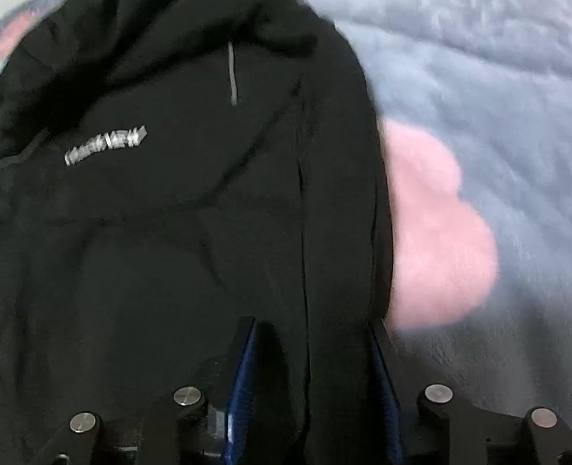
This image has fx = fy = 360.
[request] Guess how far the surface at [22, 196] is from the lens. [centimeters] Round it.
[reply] Maybe 24 centimeters.
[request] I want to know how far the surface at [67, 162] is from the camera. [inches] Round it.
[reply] Estimated at 9 inches.
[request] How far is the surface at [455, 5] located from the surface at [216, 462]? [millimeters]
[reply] ~292 millimeters
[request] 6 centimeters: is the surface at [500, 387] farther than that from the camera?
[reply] yes
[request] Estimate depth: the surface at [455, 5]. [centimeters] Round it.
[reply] Somewhere near 20 centimeters.
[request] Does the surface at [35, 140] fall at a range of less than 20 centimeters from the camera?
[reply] no
